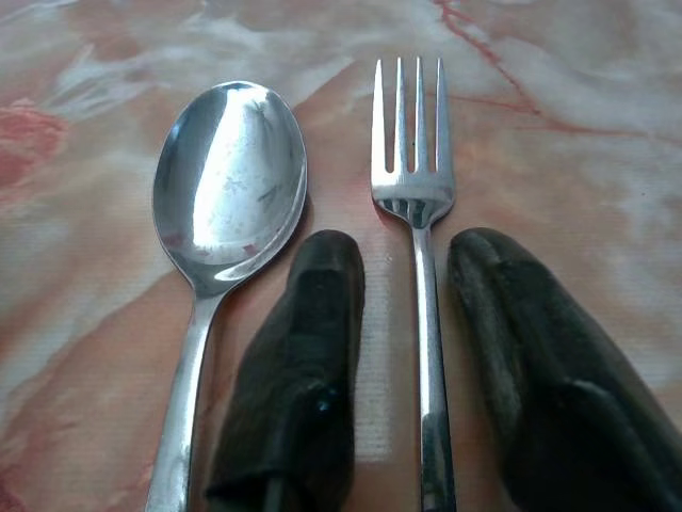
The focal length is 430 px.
Is the distance from the camera to the surface at (78, 361) greater than the distance to the surface at (573, 58)? nope
depth from camera for the surface at (281, 255)
Report lengths in inches. Tell me briefly. 4.5 inches.
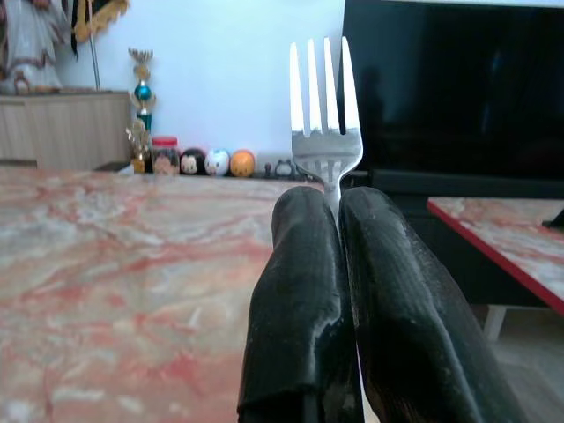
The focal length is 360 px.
Is the distance from the camera to the surface at (13, 276) greater than the distance to the surface at (499, 208)? nope
depth from camera for the surface at (262, 229)
Report lengths in inches. Tell me briefly. 23.3 inches.
